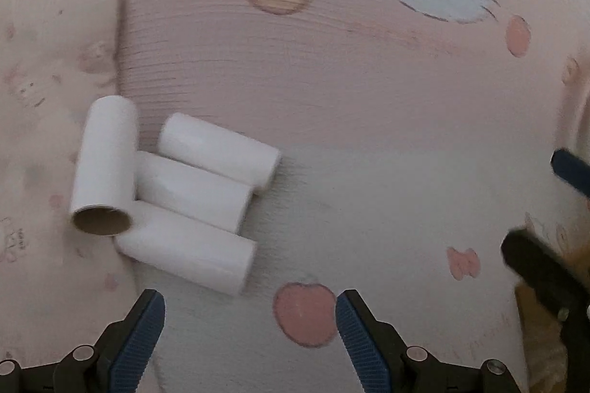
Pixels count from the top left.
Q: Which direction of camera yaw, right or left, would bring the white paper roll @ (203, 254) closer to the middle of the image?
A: Left
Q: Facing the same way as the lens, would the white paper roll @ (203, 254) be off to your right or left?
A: Left
